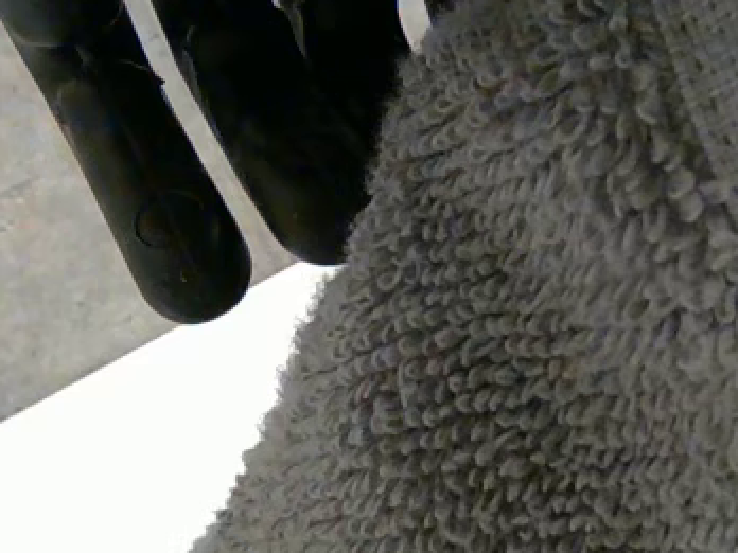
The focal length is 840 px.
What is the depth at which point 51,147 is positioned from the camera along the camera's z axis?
61.0cm

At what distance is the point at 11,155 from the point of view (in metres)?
0.600

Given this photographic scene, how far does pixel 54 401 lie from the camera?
615 millimetres

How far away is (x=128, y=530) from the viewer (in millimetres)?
441

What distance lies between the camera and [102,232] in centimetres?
63.4

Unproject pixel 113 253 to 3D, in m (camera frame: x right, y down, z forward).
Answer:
(-0.189, -0.017, 0.639)

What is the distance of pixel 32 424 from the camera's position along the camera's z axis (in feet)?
1.950

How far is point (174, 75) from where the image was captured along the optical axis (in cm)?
64.1

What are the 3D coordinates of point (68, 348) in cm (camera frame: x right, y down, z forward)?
(-22.1, 5.4, 63.4)

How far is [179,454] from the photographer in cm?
49.1

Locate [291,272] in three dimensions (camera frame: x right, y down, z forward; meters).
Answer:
(-0.062, -0.003, 0.685)

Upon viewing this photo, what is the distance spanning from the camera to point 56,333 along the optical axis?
62.9cm
